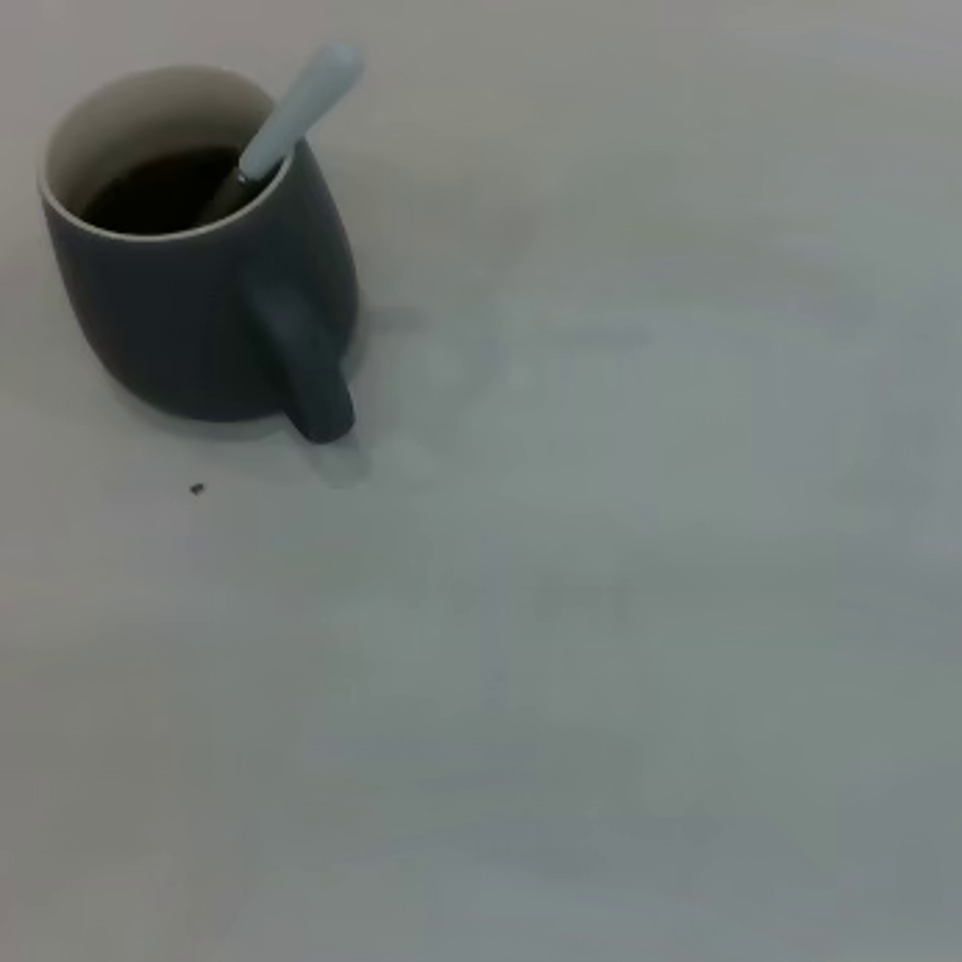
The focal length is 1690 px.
(1) Should the camera pan left to bring the handle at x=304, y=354 to the centre of the shot?
Solution: Yes
(2) With the camera turning leftward, would whatever is at the centre of the current view leave the shot later or earlier than the cup?
Solution: Earlier
